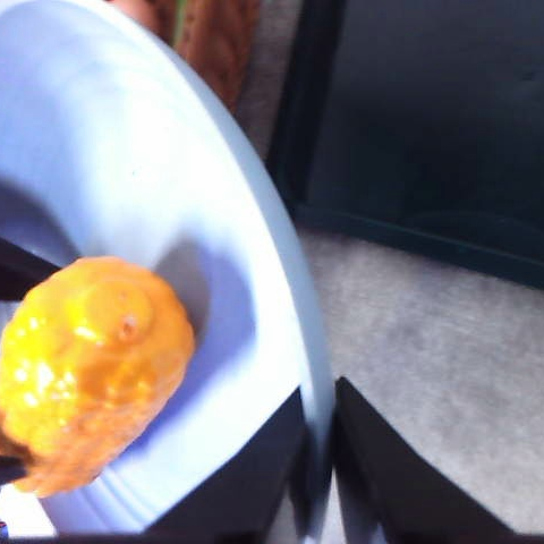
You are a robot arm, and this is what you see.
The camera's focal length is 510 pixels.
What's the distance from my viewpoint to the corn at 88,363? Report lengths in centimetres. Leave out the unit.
12.0
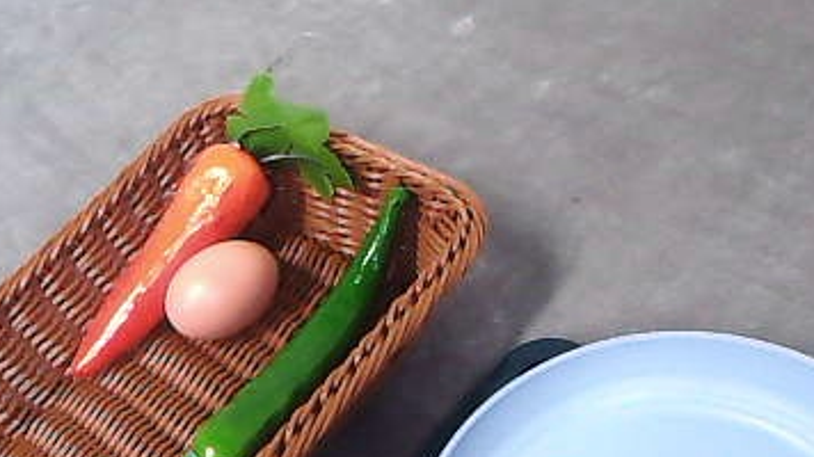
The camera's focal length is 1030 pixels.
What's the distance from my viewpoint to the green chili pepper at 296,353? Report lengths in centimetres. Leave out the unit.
46.5
